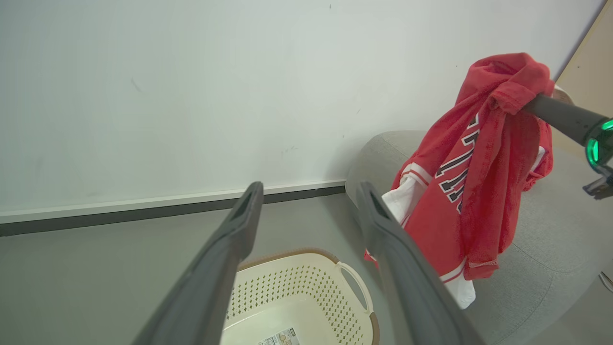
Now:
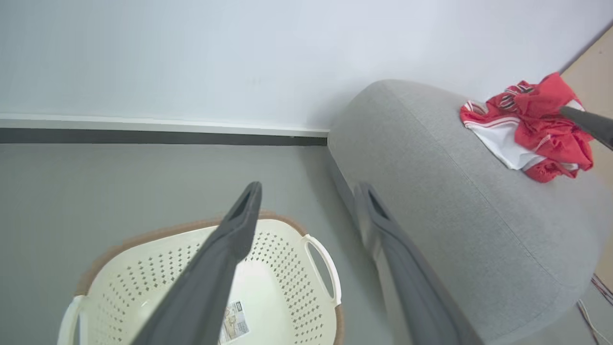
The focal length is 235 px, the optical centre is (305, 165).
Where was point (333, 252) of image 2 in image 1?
[367, 282]
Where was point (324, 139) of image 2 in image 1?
[343, 187]
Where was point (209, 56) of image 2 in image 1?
[249, 141]
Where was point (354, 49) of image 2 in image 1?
[352, 115]
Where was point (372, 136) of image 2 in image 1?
[379, 178]
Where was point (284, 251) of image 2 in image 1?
[323, 281]
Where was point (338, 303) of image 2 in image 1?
[371, 311]
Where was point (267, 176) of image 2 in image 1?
[301, 224]
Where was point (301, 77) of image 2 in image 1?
[316, 142]
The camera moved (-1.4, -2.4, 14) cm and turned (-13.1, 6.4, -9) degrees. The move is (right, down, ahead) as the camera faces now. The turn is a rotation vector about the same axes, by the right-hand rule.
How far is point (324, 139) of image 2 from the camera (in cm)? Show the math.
Match in image 1: (343, 187)
Lens distortion: small
With the camera's turn undone = (343, 187) rotated by (13.1, -6.4, 9) degrees = (317, 137)
Parallax in x = 317 − 324 = -7 px, too small to triangulate
Estimated depth ≈ 76.4 cm
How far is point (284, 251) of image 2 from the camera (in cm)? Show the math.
Match in image 1: (323, 281)
Lens distortion: small
With the camera's turn undone = (323, 281) rotated by (13.1, -6.4, 9) degrees = (283, 220)
Parallax in y = 220 − 251 = -31 px
Pixels from centre = 220 − 165 = 55 px
Depth = (focal length × move down − pixels from centre × move ahead) / parallax = (235 × (-2.4) − 55 × 14) / (-31) = (-564 − 770) / (-31) = -1334 / (-31) = 43.0 cm
